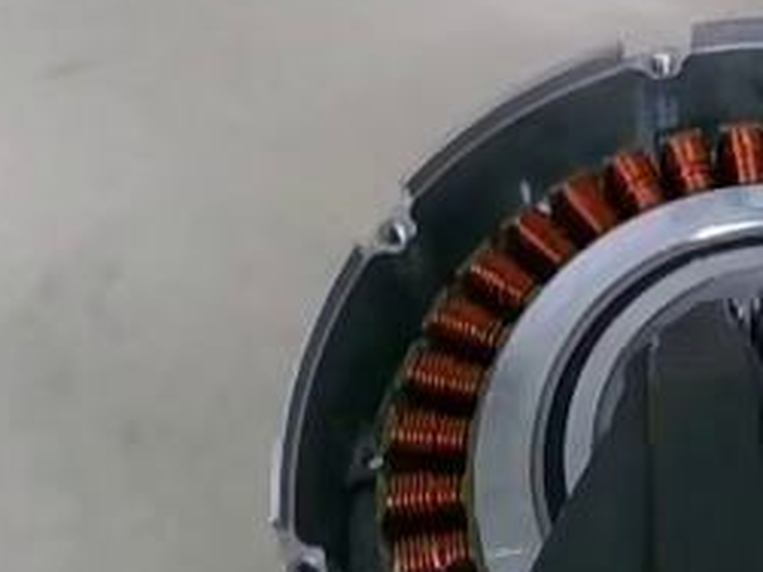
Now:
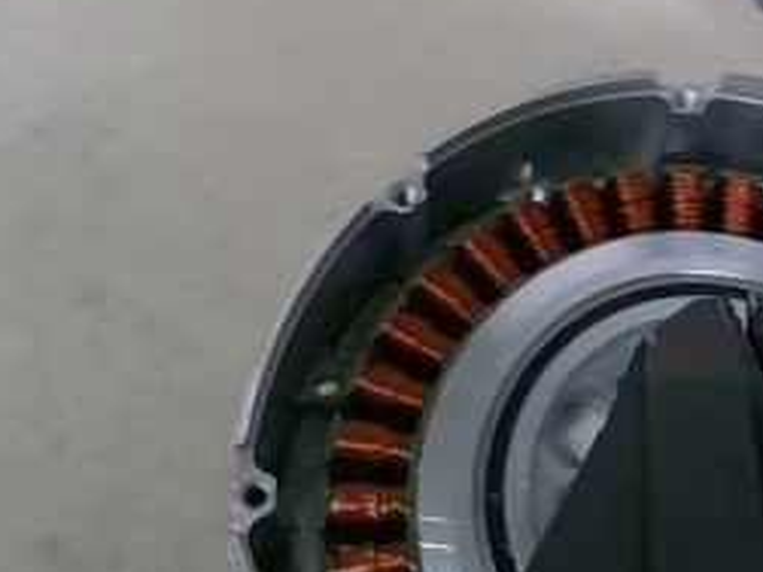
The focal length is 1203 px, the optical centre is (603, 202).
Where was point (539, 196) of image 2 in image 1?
[539, 202]
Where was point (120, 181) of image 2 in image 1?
[132, 317]
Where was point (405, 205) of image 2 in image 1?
[398, 243]
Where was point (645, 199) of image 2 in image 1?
[649, 174]
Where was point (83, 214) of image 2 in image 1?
[103, 359]
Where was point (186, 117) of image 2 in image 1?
[185, 238]
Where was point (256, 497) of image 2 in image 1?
out of view
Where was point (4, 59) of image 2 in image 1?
out of view
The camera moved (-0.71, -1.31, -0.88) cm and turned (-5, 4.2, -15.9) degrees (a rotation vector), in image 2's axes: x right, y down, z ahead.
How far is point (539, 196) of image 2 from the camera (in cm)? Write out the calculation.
Match in image 1: (539, 202)
Lens distortion: small
Without the rotation = (539, 202) rotated by (5, -4.2, 15.9) degrees = (468, 68)
Disparity in y = 68 - 196 = -128 px
Pixels from centre = 68 - 202 = -134 px
Depth = (focal length * move down - pixels from centre * move ahead) / disparity = (1203 * (-1.31) - (-134) * (-0.88)) / (-128) = (-1575.93 - 117.92) / (-128) = -1693.85 / (-128) = 13.2 cm
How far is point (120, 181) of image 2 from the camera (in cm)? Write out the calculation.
Match in image 1: (132, 317)
Lens distortion: small
Without the rotation = (132, 317) rotated by (5, -4.2, 15.9) degrees = (29, 65)
Disparity in y = 65 - 181 = -116 px
Pixels from centre = 65 - 202 = -137 px
Depth = (focal length * move down - pixels from centre * move ahead) / disparity = (1203 * (-1.31) - (-137) * (-0.88)) / (-116) = (-1575.93 - 120.56) / (-116) = -1696.49 / (-116) = 14.6 cm
